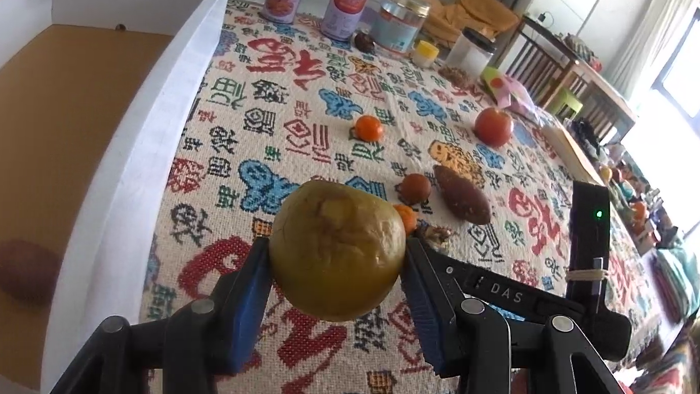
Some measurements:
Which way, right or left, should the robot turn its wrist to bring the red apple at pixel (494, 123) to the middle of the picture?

right

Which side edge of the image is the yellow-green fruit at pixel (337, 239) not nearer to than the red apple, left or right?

right

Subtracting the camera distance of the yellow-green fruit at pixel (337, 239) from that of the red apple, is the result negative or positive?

positive

